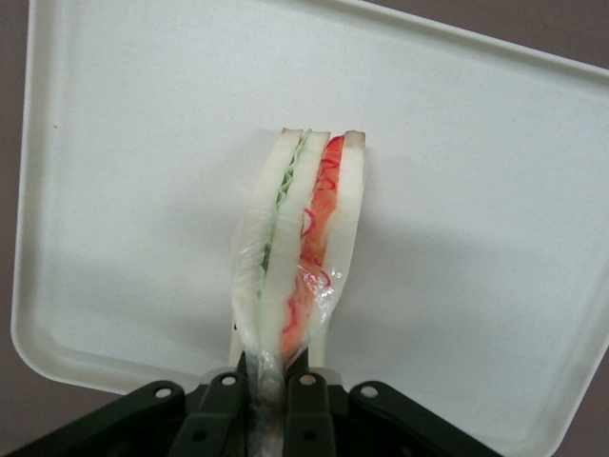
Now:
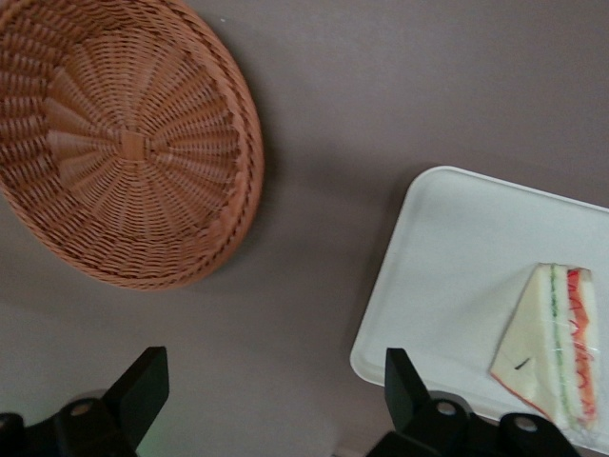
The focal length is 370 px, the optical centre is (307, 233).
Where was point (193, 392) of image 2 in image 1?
out of view
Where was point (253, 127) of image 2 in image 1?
out of view
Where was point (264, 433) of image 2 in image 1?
out of view
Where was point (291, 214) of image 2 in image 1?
out of view
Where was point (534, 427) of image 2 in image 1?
on the gripper
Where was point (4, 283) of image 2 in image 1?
out of view
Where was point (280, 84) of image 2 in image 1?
out of view
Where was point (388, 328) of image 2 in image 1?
[77, 279]
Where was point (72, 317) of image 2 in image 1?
out of view
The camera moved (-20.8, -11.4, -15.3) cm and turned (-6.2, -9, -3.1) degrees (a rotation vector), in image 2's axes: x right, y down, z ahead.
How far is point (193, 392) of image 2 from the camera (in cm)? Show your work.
Same point in image 1: out of view, so can't triangulate
Depth by eye ~ 50.7 cm
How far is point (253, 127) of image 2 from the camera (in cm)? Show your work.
Same point in image 1: out of view, so can't triangulate
Depth by eye ~ 31.1 cm
